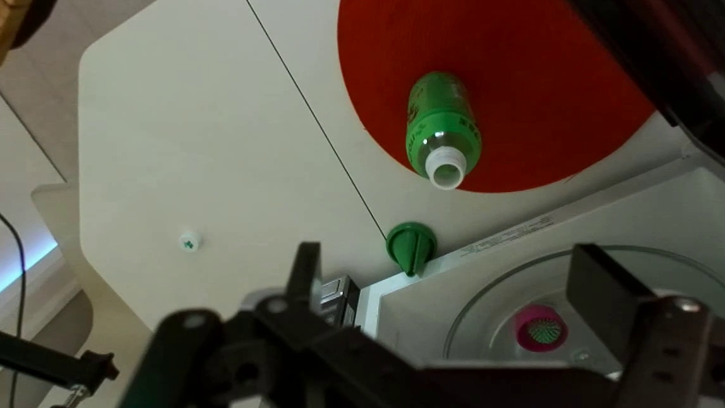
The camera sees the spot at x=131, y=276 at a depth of 734 mm.
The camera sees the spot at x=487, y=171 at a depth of 582 mm.
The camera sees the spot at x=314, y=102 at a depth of 564 mm.
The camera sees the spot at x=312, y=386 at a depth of 96 mm.
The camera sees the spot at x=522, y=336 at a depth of 569 mm.
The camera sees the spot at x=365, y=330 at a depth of 581 mm.
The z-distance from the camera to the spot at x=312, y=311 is 114 mm.
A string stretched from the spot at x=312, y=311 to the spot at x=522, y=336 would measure 519 mm.
